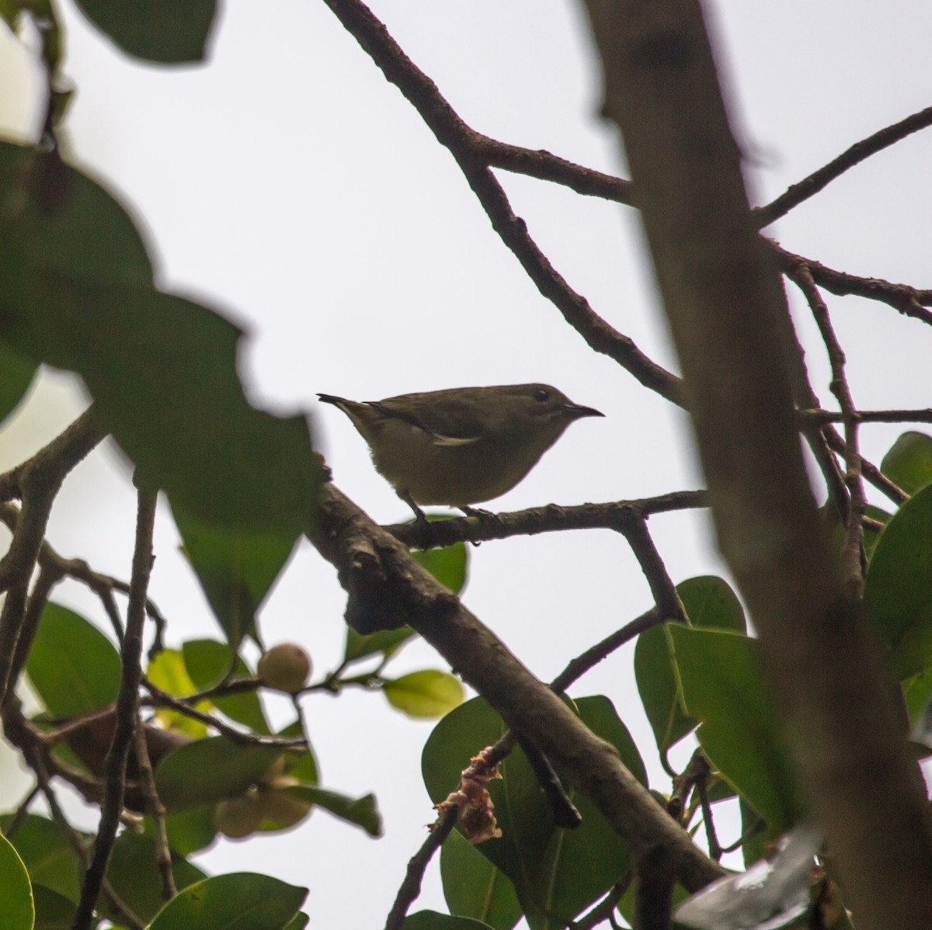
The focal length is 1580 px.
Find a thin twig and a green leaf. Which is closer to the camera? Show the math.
Thin twig: pixel (852, 446), depth ≈ 49.1 cm
Green leaf: pixel (736, 719), depth ≈ 41.1 cm
Compare the depths: 41.1 < 49.1
Closer: green leaf
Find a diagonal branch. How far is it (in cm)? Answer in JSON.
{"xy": [491, 674], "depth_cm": 41.3}
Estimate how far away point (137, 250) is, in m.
0.311
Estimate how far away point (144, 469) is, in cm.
29.6
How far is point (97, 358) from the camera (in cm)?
29.8
